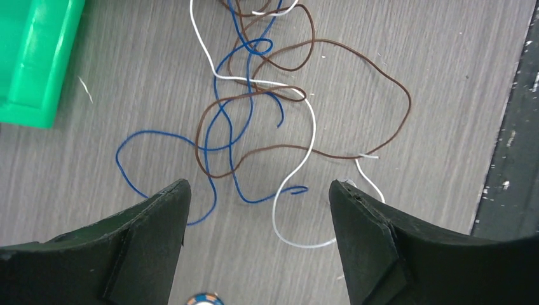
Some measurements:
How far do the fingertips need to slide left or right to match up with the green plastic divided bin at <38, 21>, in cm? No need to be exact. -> left by 17cm
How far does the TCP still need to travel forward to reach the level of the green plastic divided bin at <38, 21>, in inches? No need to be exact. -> 5in
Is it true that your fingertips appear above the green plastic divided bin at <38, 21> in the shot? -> no
